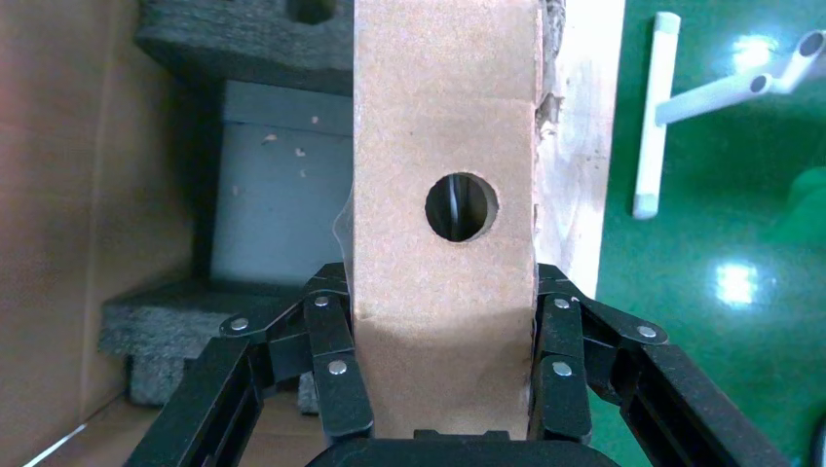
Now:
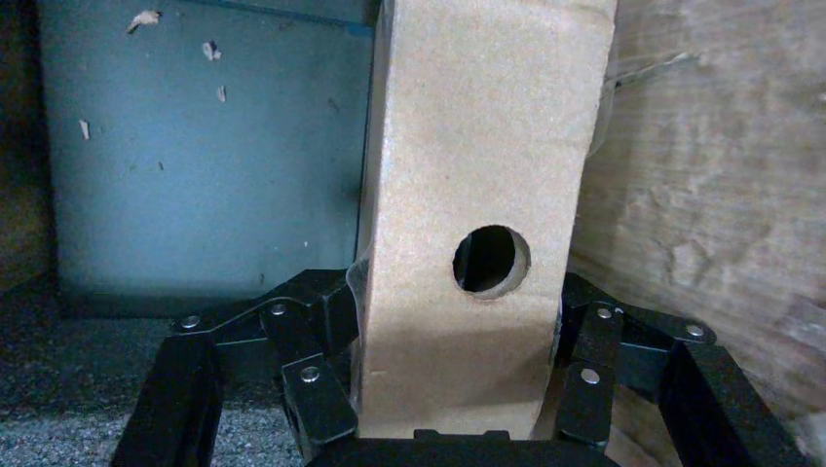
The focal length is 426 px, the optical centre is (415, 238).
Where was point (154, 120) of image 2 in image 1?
[269, 186]
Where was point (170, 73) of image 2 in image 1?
[279, 163]
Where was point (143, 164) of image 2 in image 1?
[261, 208]
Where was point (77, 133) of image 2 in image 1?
[231, 193]
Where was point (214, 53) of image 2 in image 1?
[302, 153]
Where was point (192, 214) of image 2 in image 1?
[282, 236]
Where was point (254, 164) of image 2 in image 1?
[317, 209]
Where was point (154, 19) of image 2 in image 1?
[275, 138]
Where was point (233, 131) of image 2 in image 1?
[307, 192]
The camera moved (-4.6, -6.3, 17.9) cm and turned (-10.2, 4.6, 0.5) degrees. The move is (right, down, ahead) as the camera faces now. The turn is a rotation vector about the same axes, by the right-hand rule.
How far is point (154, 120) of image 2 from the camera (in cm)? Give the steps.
Match in image 1: (269, 186)
Lens distortion: small
With the camera's turn undone = (269, 186) rotated by (10.2, -4.6, -0.5) degrees = (222, 105)
Disparity in x = 222 - 154 = 68 px
Pixels from centre = 222 - 415 = -193 px
Depth = (focal length × move right - pixels from centre × move ahead) / disparity = (426 × (-4.6) - (-193) × 17.9) / 68 = (-1959.6 - (-3454.7)) / 68 = 1495.1 / 68 = 22.0 cm
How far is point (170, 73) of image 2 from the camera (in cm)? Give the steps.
Match in image 1: (279, 163)
Lens distortion: small
With the camera's turn undone = (279, 163) rotated by (10.2, -4.6, -0.5) degrees = (231, 79)
Disparity in x = 231 - 170 = 61 px
Pixels from centre = 231 - 415 = -184 px
Depth = (focal length × move right - pixels from centre × move ahead) / disparity = (426 × (-4.6) - (-184) × 17.9) / 61 = (-1959.6 - (-3293.6)) / 61 = 1334 / 61 = 21.9 cm
